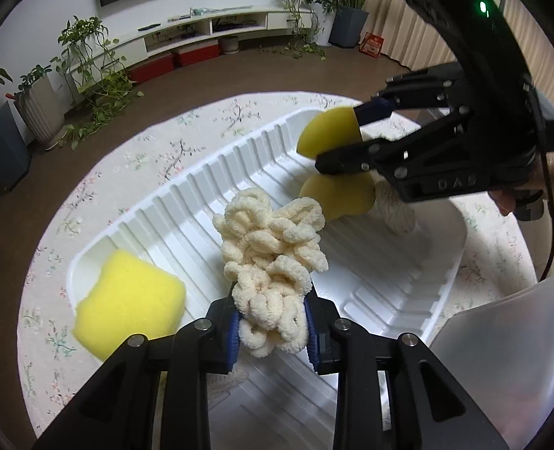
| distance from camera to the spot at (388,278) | 15.1 centimetres |
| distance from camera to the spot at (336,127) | 14.0 centimetres |
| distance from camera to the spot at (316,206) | 10.5 centimetres |
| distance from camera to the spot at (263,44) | 157.7 centimetres |
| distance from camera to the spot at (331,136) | 14.3 centimetres |
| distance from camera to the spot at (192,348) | 6.2 centimetres |
